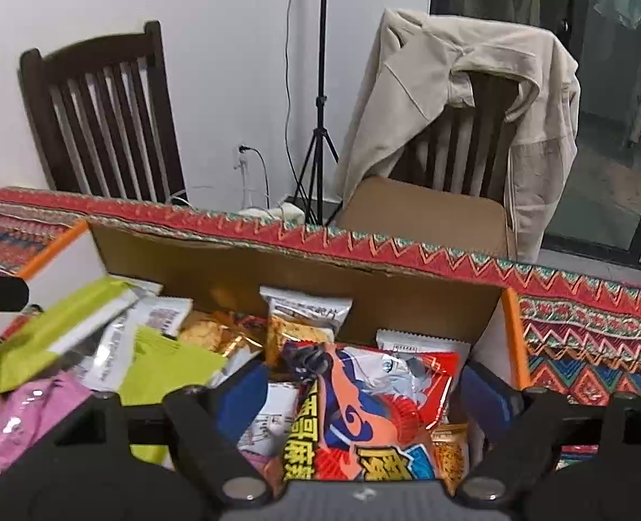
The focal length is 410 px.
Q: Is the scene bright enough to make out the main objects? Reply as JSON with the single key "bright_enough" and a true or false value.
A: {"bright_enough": true}
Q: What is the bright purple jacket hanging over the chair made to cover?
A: The jacket draped over the chair is not purple but a light cream or beige, and it covers the chair's backrest.
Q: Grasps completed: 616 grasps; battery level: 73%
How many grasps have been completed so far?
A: So far, 616 grasps have been completed.
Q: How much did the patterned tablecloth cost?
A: The photo can't show what the tablecloth cost, so there is no way to tell.
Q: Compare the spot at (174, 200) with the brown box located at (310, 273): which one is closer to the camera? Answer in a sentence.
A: Between the spot at (174, 200) and the brown box located at (310, 273), the one more in the foreground is the brown box located at (310, 273).
